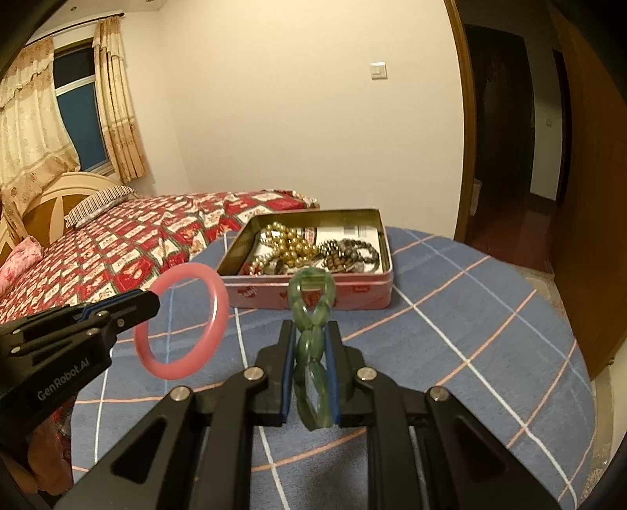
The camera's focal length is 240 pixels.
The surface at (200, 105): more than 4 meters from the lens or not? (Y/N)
N
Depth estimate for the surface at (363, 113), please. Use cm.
~108.9 centimeters
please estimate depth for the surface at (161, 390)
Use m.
~0.188 meters
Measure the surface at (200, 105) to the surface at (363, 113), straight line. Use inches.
~55.1 inches
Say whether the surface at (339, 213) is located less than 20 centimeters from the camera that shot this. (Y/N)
N
